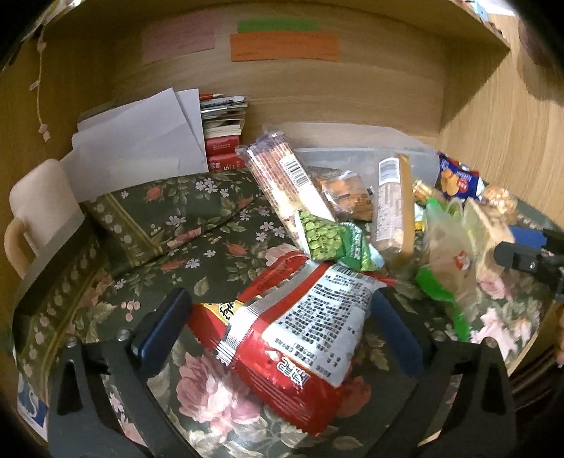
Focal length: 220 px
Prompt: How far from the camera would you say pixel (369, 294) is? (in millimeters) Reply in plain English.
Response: The camera is separated from pixel (369, 294) by 121 millimeters.

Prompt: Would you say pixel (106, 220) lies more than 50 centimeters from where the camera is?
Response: no

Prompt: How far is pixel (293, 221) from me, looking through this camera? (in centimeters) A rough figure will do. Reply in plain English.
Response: The distance from the camera to pixel (293, 221) is 18 centimeters.

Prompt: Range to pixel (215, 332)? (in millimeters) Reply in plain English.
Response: From the lens, pixel (215, 332) is about 90 millimeters away.

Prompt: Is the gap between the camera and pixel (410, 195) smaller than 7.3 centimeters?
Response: no

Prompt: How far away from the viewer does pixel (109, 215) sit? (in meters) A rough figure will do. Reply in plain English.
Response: Seen from the camera, pixel (109, 215) lies at a depth of 0.21 meters.

